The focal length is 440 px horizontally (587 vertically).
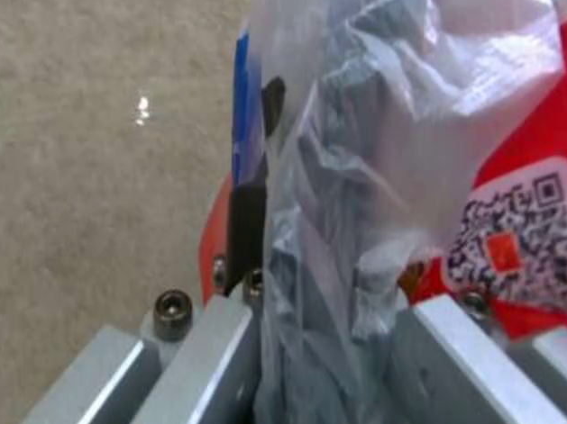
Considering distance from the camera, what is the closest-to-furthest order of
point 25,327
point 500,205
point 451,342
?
point 451,342
point 500,205
point 25,327

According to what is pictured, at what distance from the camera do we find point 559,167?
3.71 inches

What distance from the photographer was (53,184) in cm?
38.2

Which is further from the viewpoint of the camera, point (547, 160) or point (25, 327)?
point (25, 327)

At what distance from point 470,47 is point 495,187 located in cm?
2.7

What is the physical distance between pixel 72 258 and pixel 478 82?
36.3cm

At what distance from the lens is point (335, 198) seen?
0.301 ft

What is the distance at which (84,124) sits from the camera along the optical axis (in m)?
0.410

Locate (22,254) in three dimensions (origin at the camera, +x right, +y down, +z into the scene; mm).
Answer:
(-219, 27, 357)

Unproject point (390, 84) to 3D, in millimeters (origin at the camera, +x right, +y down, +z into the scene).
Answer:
(21, -19, 87)

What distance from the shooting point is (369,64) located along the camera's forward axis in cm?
8.6

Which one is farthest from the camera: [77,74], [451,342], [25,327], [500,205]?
[77,74]

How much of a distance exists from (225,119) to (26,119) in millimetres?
196

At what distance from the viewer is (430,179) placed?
0.308 feet

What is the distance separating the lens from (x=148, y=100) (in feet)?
1.462

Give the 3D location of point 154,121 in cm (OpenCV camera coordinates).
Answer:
(-13.2, -7.0, 44.3)

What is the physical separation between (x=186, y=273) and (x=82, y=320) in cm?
9.6

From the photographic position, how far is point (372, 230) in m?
0.094

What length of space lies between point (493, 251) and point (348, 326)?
3.8 cm

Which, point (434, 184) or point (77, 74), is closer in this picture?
point (434, 184)

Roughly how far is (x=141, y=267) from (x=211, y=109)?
153 millimetres

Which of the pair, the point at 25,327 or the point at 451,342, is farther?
the point at 25,327

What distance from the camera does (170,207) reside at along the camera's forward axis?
42.6cm
